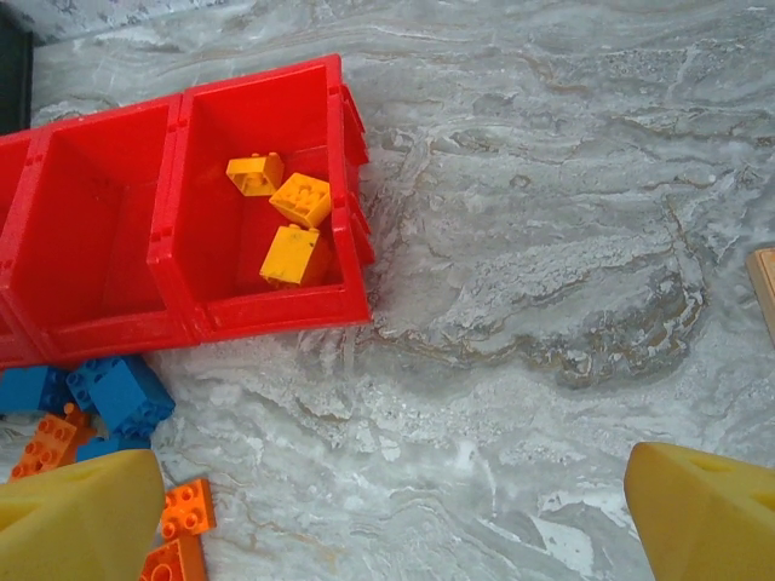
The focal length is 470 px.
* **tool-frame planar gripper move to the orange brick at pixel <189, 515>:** left: 12.5 centimeters and down: 18.0 centimeters
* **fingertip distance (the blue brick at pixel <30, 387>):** 35.2 centimeters
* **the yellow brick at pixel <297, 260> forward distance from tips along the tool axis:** 22.8 centimeters
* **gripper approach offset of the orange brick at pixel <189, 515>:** 13.7 centimeters
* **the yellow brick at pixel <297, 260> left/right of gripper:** left
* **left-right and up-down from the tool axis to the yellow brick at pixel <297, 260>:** left: 6.2 centimeters and down: 4.6 centimeters
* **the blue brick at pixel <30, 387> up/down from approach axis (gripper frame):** down: 13.3 centimeters
